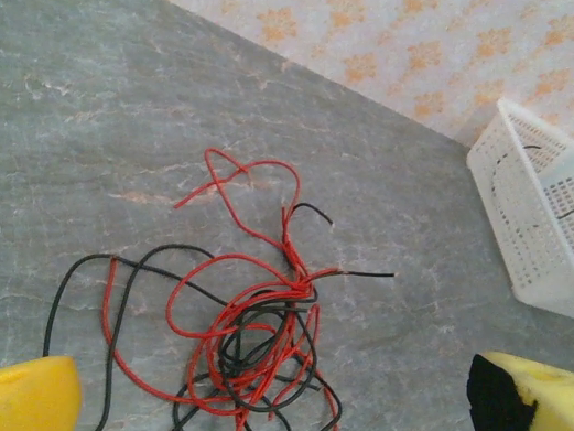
The point at (497, 216) appears at a camera distance of 66.4 centimeters.
Straight-line distance, the point at (497, 216) to the point at (343, 251): 31.9 centimeters.
From where the picture was taken, the point at (262, 77) is about 56.4 centimeters away.
Between the point at (337, 93) and the point at (207, 54), the greater distance from the camera belongs to the point at (337, 93).
